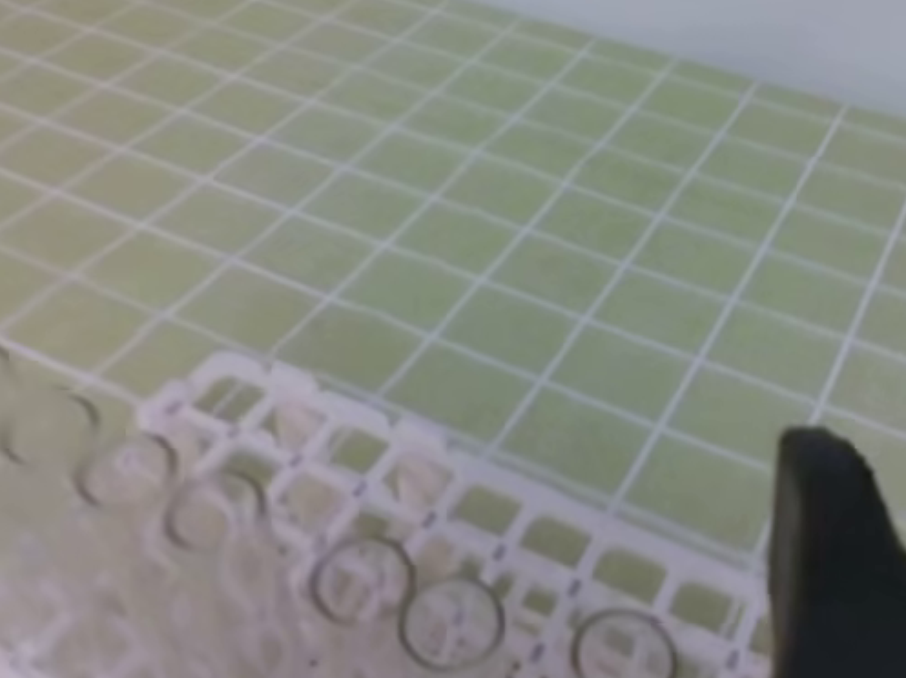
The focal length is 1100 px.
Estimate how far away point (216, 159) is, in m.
0.516
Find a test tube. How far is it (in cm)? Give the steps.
Location: (622, 644)
Endpoints: (573, 645), (673, 645)
Apparent span = 673 − 573 = 100 px
Actual span ≈ 3.0 cm
Distance = focal length × actual span / apparent span = 1100 × 3.0 / 100 = 33.0 cm
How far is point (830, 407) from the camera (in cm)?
41.0
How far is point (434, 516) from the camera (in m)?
0.359
